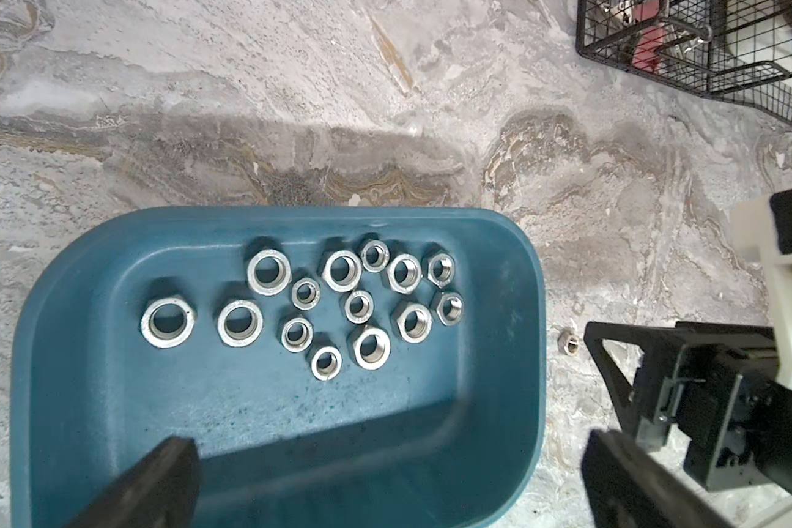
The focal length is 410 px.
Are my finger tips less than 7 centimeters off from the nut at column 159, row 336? No.
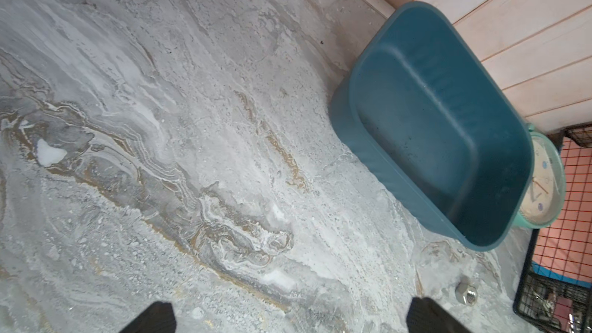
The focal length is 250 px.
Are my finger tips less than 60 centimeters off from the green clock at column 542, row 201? Yes.
